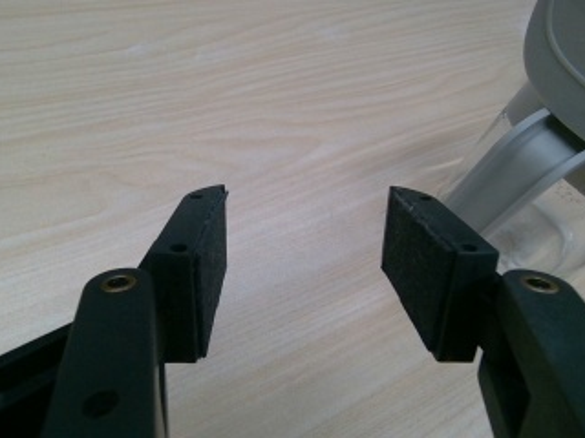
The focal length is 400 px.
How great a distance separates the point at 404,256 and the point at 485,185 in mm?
65

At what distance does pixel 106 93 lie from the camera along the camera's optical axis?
0.749 ft

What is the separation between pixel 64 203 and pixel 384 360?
162 millimetres

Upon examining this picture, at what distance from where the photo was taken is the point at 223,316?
167mm

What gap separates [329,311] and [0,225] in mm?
150

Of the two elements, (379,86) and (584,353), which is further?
(379,86)

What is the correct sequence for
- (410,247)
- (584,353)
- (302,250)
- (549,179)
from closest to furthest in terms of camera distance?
(584,353) < (410,247) < (549,179) < (302,250)

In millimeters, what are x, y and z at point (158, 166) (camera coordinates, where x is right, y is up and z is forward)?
(-70, 27, 205)

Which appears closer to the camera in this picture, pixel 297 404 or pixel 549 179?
pixel 549 179

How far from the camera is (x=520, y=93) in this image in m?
0.169

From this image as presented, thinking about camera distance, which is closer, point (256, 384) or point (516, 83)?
point (256, 384)

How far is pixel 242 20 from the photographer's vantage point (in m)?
0.300

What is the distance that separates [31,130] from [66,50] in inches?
2.84

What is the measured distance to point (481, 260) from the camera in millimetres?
79

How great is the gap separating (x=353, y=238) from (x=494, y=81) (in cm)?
21.4

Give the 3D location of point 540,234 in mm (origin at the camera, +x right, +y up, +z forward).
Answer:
(107, -7, 173)

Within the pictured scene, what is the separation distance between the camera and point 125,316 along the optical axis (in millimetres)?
65

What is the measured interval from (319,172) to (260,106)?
2.39 inches

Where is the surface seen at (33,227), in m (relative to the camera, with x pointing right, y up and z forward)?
(-0.115, -0.004, 0.173)

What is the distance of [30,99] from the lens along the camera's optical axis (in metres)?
0.215

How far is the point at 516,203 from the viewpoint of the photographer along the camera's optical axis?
14.2 cm

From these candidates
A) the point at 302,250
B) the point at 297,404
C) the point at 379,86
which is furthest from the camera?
the point at 379,86

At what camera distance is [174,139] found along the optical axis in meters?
0.218
